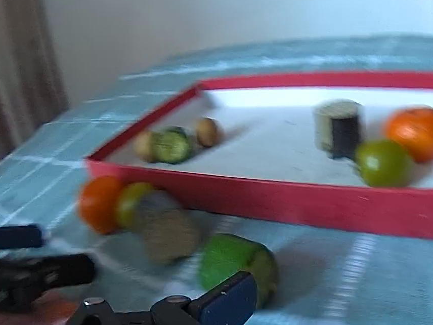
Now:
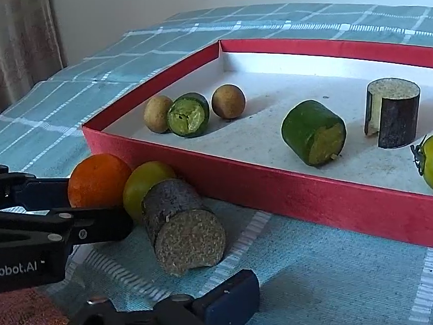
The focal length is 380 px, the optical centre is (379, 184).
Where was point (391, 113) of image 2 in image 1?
[338, 129]
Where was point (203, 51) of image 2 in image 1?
[187, 91]
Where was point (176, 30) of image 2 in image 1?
[166, 72]
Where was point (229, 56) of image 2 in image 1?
[209, 93]
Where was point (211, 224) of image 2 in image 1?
[185, 223]
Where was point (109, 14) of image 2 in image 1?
[104, 59]
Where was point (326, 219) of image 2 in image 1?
[276, 215]
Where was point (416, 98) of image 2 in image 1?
[357, 115]
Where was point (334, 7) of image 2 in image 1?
[310, 41]
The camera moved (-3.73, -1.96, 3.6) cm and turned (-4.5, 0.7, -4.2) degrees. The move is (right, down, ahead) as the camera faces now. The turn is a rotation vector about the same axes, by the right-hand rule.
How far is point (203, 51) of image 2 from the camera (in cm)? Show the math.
In image 1: (187, 91)
Lens distortion: too large to triangulate
Depth ≈ 32.4 cm
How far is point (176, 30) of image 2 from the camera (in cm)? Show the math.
In image 1: (166, 72)
Lens distortion: too large to triangulate
Depth ≈ 53.8 cm
